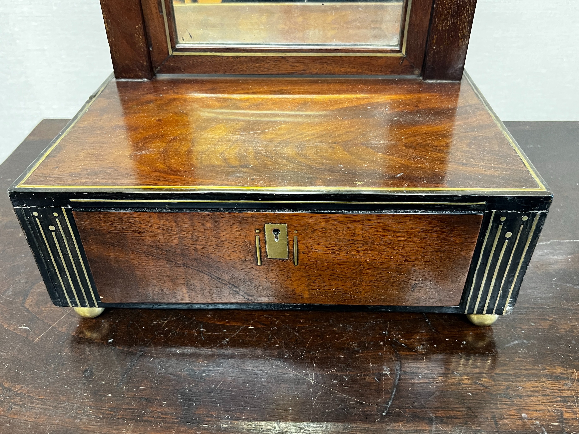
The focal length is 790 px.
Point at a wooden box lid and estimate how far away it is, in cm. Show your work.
Pixel: (285, 137)
Opposite edges: (54, 142), (516, 146)
Apparent span = √((516 − 54)² + (146 − 142)²) = 462 px
Actual span ≈ 38.5 cm
Depth = focal length × actual span / apparent span = 790 × 38.5 / 462 = 65.8 cm
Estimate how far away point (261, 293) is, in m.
0.65
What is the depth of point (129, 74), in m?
0.76
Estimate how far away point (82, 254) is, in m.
0.63
